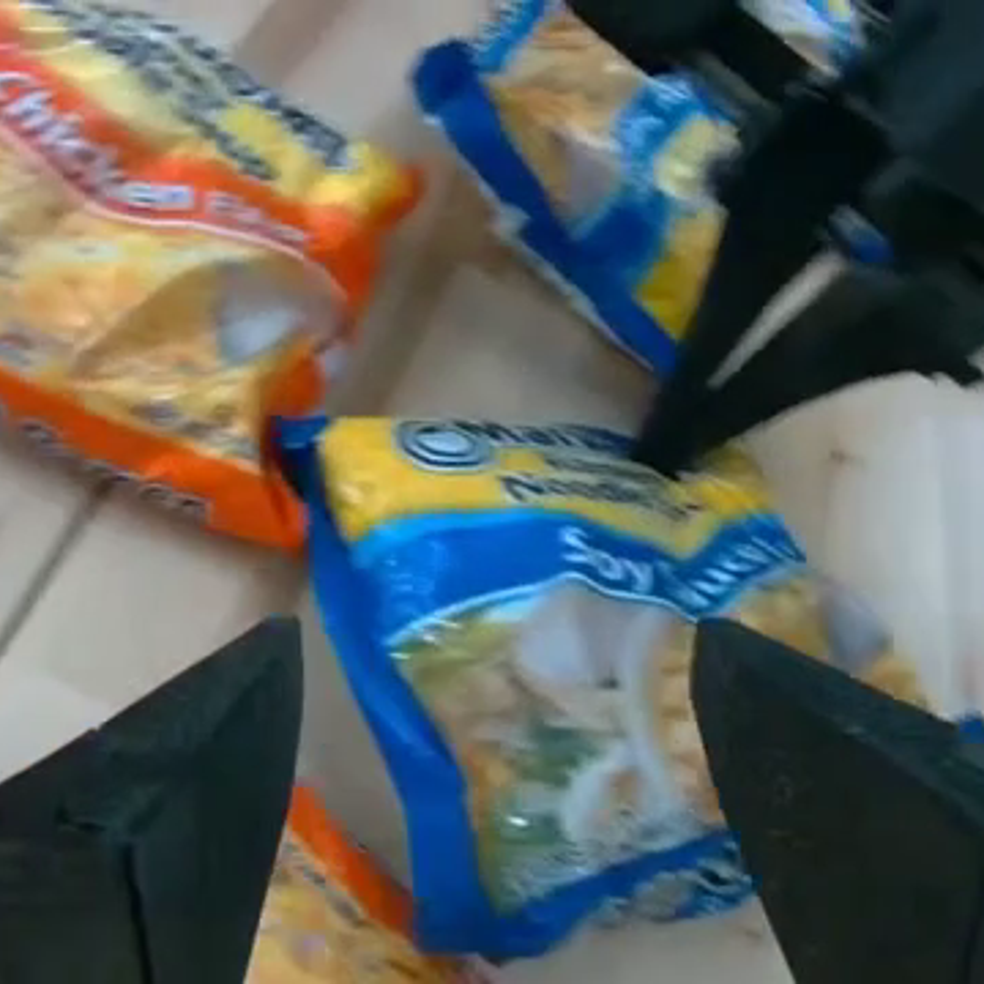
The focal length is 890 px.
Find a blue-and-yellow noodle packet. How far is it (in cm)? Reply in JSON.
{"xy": [526, 564], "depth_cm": 16.0}
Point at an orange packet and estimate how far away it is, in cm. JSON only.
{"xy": [15, 203], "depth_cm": 15.9}
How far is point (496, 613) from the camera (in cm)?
15.2
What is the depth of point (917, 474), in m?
0.294
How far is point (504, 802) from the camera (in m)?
0.139
